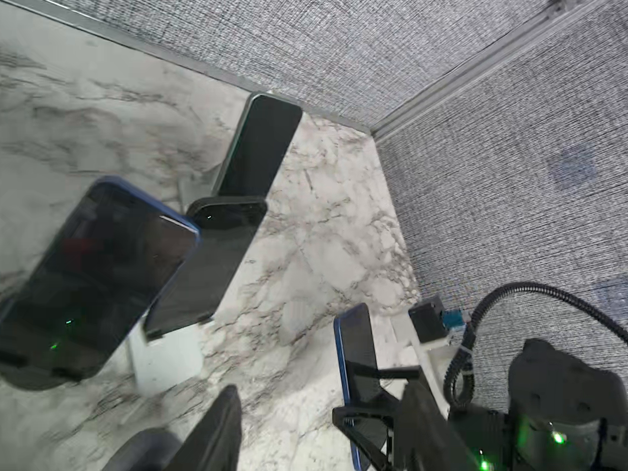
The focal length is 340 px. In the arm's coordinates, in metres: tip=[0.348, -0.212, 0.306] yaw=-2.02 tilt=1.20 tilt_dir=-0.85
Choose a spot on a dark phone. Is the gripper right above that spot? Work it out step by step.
Dark phone: at (271, 117)
Going straight down, the gripper lands at: (55, 429)
Gap right in the picture: about 0.066 m
Gap up in the picture: about 0.256 m
Picture right, in the arm's axes = (cos(yaw), sin(yaw)) = (cos(-2.02), sin(-2.02)) = (-0.434, -0.901)
Picture up, in the arm's axes = (-sin(yaw), cos(yaw)) = (0.901, -0.434)
Move = gap right * picture right + gap up * picture up = 0.066 * (-0.434, -0.901) + 0.256 * (0.901, -0.434) = (0.202, -0.171) m
Goal = tip + move = (0.348, -0.212) + (0.202, -0.171) = (0.550, -0.383) m
Length of the move = sqrt(0.202^2 + (-0.171)^2) = 0.265 m
Lined up (within 0.02 m)? 0.265 >= 0.02, so no
